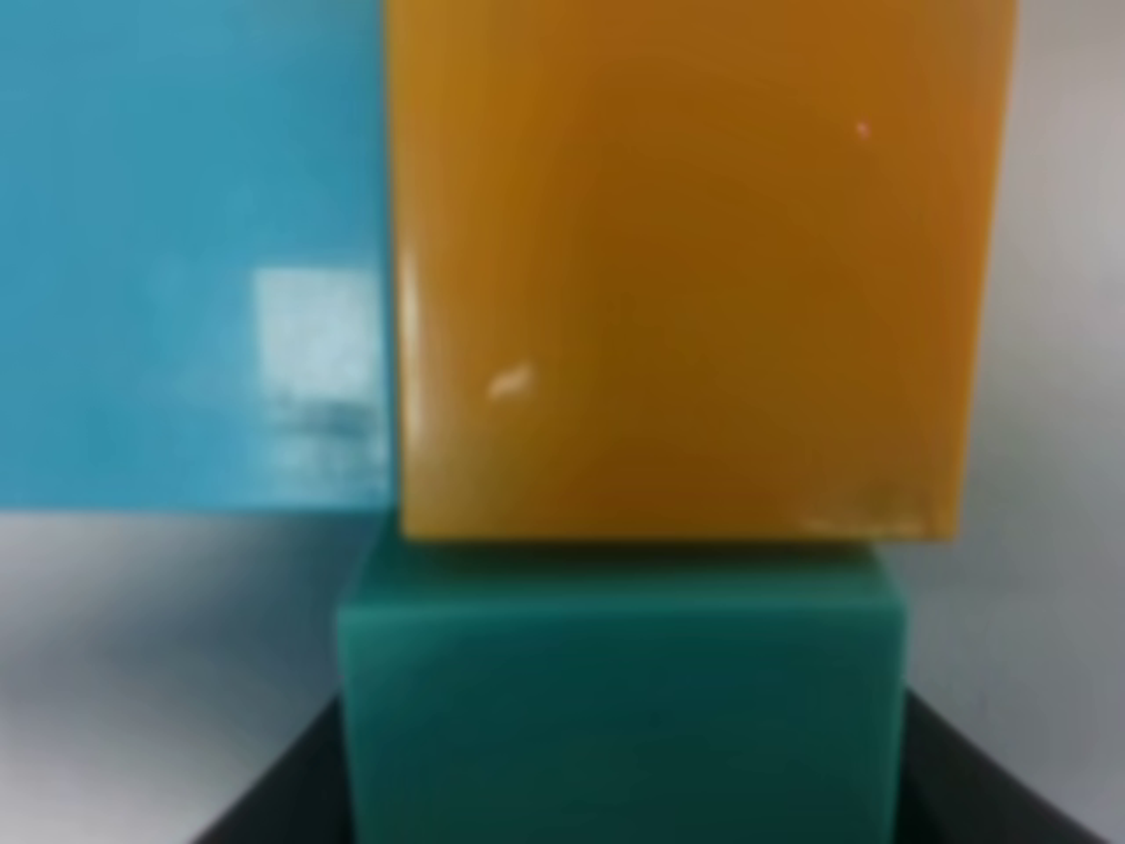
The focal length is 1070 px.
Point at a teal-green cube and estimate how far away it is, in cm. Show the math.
Position in the image: (624, 705)
Edges: (343, 688), (904, 688)
Span in pixels = 904 − 343 = 561 px
Actual span ≈ 4.0 cm
Depth = focal length × actual span / span in pixels = 1070 × 4.0 / 561 = 7.6 cm
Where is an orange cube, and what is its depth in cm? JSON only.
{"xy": [695, 264], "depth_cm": 7.0}
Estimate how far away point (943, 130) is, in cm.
7.1
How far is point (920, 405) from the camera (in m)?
0.07
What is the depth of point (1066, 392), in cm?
10.8
